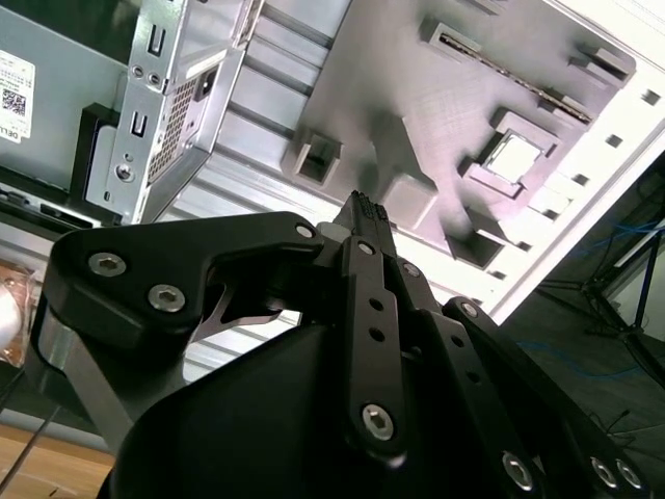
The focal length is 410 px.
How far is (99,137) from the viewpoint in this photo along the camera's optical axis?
0.622 ft

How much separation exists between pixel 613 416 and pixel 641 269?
97.1cm

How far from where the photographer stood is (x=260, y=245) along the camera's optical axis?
10.2 centimetres

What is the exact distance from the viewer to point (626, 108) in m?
0.337

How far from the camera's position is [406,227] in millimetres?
237

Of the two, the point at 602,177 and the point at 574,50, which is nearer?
the point at 574,50

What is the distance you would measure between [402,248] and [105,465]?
836mm

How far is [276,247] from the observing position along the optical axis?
0.106 meters

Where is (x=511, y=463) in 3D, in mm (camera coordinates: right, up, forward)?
(29, -35, 66)

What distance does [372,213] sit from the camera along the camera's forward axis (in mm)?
159

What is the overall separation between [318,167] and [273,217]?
237 millimetres

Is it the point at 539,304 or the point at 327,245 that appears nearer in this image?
the point at 327,245

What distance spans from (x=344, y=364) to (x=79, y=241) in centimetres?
5.5

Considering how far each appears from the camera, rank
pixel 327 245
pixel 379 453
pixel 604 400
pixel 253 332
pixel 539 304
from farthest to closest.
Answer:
pixel 604 400, pixel 539 304, pixel 253 332, pixel 327 245, pixel 379 453

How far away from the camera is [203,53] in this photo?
20.6 cm

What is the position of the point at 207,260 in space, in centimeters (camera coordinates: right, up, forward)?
(-2.7, -0.3, 8.8)

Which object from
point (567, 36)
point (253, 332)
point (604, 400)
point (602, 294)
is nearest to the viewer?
point (567, 36)

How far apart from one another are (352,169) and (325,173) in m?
0.044

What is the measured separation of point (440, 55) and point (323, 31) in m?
0.091

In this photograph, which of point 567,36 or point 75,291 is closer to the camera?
point 75,291

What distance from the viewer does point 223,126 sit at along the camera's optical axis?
35.6cm

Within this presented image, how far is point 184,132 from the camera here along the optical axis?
1.003ft

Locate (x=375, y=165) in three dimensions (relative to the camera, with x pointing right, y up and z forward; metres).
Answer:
(0.039, 0.072, 0.364)
